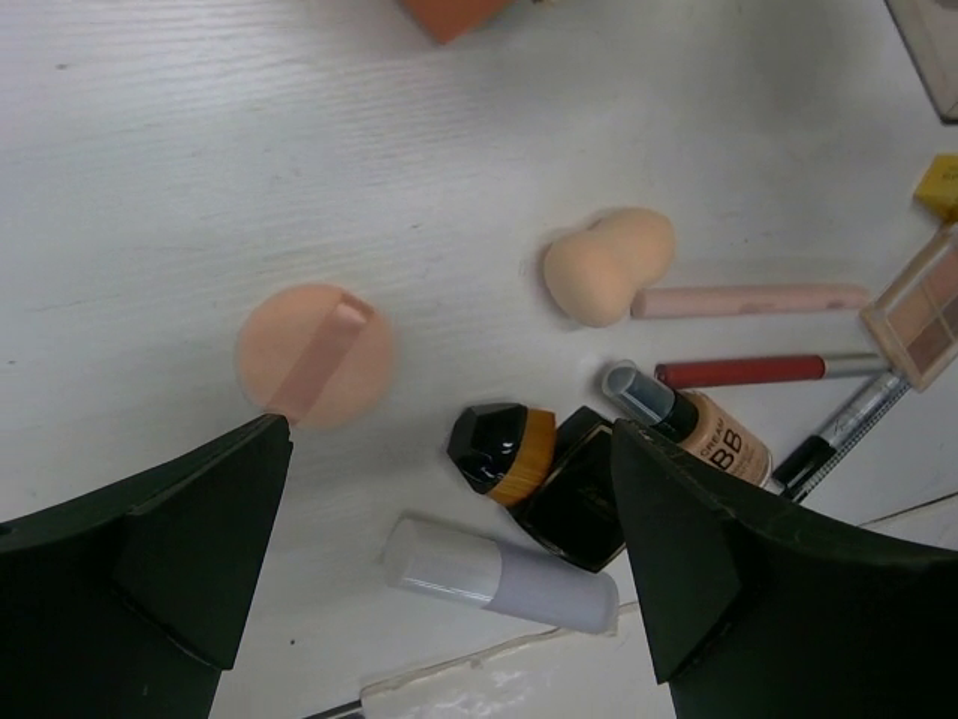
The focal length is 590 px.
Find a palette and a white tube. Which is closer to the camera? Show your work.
Palette: at (913, 321), depth ≈ 31.5 cm
White tube: at (434, 560), depth ≈ 25.6 cm
Compare the depths: 25.6 < 31.5
Answer: white tube
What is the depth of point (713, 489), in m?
0.095
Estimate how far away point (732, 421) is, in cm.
27.2
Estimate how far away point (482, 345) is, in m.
0.254
